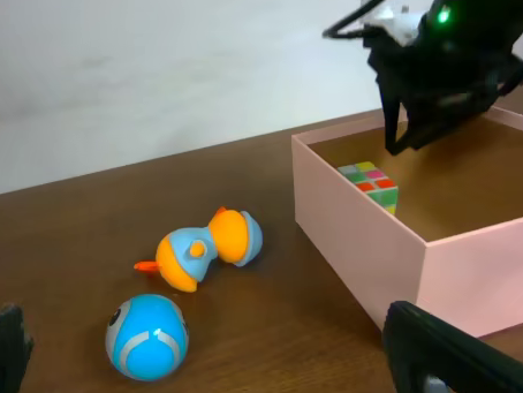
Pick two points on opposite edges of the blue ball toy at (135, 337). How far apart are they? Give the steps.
Real span ≈ 5.6 cm
Opposite edges: (106, 337), (187, 337)
Apparent span = 187 - 106 = 81 px
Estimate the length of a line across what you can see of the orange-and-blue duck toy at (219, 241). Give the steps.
Real span ≈ 10.0 cm
Opposite edges: (160, 273), (256, 223)
Apparent span = sqrt((256 - 160)^2 + (273 - 223)^2) = 108 px
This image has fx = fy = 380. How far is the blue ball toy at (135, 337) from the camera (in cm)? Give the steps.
Depth = focal length * real span / apparent span = 380 * 5.6 / 81 = 26.3 cm
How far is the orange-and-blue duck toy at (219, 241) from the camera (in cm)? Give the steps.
Depth = focal length * real span / apparent span = 380 * 10.0 / 108 = 35.2 cm
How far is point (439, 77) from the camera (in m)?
0.268
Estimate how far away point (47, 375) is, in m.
0.296
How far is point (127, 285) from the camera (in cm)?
37.3
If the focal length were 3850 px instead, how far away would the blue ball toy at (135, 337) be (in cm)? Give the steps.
Depth = focal length * real span / apparent span = 3850 * 5.6 / 81 = 266.2 cm
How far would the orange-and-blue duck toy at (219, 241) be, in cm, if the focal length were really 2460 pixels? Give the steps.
Depth = focal length * real span / apparent span = 2460 * 10.0 / 108 = 227.8 cm
